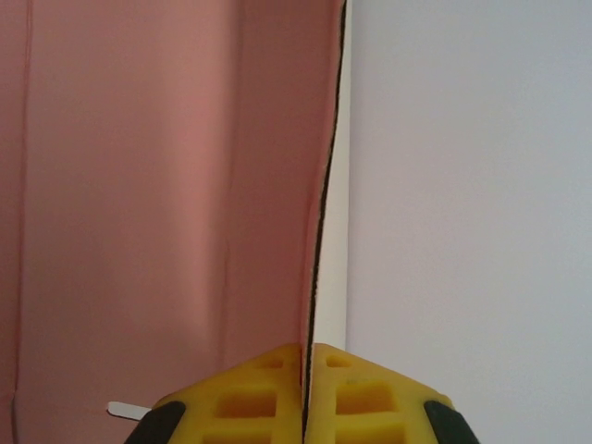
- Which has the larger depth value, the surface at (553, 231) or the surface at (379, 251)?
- the surface at (379, 251)
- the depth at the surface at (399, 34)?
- 48.3 centimeters
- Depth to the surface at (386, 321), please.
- 55.8 centimeters
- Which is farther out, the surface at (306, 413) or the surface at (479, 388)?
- the surface at (479, 388)
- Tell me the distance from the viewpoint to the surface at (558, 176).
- 43.4 centimeters
